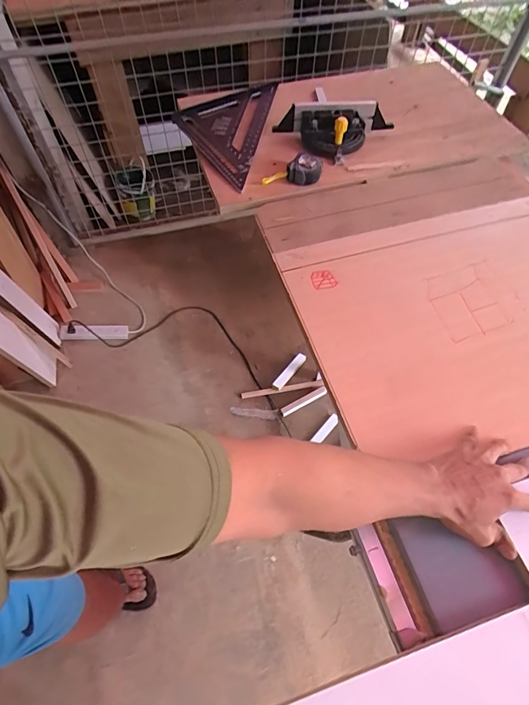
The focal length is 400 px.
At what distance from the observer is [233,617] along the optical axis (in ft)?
3.627

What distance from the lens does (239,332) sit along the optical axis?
5.421 ft

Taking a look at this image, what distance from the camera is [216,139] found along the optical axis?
90.4cm

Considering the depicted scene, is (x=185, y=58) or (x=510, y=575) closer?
(x=510, y=575)

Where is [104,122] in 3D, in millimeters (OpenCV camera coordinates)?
(-523, -750, 1315)

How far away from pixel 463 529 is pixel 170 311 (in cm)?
140.6

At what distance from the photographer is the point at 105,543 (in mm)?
211

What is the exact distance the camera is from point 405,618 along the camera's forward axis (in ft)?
1.507

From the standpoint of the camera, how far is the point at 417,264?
71.6 centimetres

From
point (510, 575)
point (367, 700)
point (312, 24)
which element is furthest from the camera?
point (312, 24)

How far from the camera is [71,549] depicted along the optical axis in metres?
0.202

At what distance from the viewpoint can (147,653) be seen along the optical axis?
3.377 feet

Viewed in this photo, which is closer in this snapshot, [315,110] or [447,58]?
[315,110]

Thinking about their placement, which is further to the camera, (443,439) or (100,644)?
(100,644)

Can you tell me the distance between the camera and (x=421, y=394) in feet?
1.945

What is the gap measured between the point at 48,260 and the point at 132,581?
1174 mm

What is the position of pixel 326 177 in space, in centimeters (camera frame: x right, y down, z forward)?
(12.8, -36.3, 83.7)

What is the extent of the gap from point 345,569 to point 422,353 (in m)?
0.905

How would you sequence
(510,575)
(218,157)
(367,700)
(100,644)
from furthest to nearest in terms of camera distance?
(100,644) > (218,157) > (510,575) > (367,700)

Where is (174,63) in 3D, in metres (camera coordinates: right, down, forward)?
(-0.310, -0.997, 1.390)

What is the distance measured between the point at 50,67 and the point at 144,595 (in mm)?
1443

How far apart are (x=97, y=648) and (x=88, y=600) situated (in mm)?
483

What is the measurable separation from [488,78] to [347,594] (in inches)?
78.54
